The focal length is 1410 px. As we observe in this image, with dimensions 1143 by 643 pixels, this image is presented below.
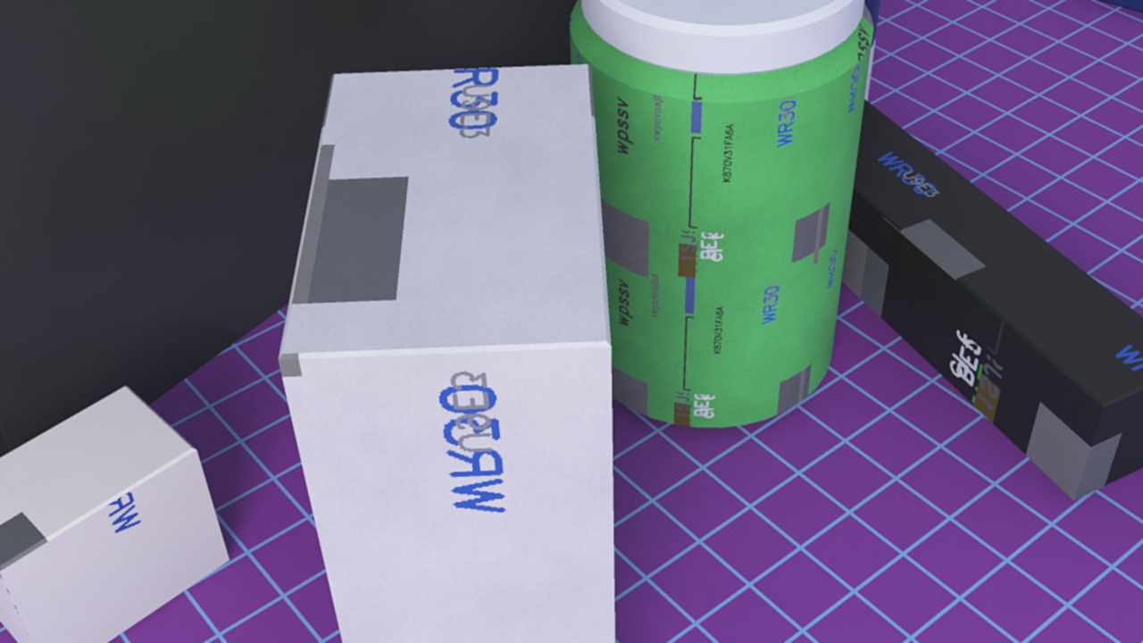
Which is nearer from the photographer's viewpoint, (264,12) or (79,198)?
(79,198)

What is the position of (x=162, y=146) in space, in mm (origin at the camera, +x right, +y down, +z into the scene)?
(-127, -55, 438)

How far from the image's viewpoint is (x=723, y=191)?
392 mm

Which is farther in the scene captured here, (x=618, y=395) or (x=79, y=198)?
(x=618, y=395)

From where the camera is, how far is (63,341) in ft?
1.433

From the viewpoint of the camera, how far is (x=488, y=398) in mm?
274

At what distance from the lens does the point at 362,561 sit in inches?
12.04

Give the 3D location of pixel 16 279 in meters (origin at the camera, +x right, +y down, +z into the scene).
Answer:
(-0.163, -0.012, 0.413)

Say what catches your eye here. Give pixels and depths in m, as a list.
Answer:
- box (457, 358): 0.267 m

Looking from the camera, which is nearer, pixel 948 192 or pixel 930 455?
pixel 930 455

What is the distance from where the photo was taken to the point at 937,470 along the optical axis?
0.446 meters

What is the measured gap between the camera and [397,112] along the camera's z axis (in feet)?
1.073

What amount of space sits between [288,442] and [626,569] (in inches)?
4.83

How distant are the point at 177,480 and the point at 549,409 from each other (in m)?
0.161

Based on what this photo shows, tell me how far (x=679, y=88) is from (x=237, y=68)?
0.512ft

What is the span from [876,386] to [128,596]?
0.248 metres

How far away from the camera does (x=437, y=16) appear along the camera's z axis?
1.706ft

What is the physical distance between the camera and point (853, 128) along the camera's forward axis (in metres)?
0.404
